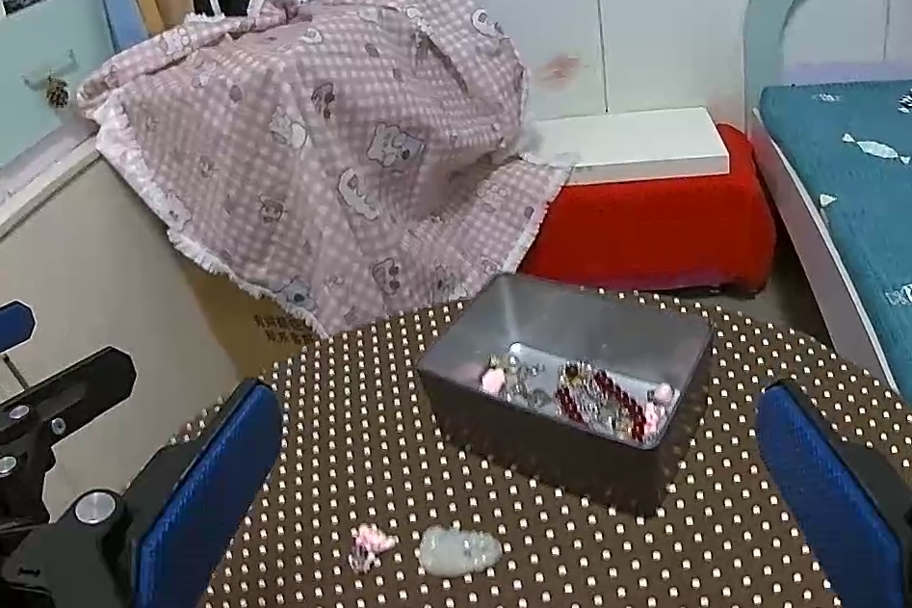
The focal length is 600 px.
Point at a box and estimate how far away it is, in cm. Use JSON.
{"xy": [633, 340], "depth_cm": 35.0}
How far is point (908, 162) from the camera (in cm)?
105.3
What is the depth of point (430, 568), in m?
0.271
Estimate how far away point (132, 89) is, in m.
0.907
